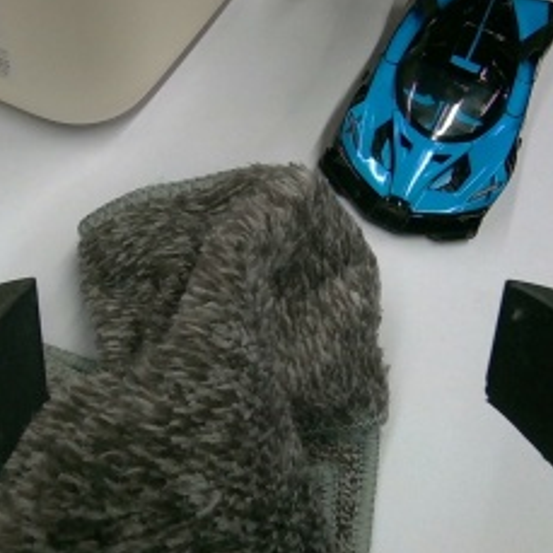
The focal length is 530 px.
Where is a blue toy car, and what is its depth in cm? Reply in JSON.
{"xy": [416, 163], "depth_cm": 19.6}
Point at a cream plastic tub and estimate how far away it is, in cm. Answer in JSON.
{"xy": [63, 44], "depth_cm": 16.4}
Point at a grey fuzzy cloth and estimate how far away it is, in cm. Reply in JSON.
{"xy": [199, 443], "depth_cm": 9.5}
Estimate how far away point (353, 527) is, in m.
0.151
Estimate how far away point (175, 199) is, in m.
0.167
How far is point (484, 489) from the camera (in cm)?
16.4
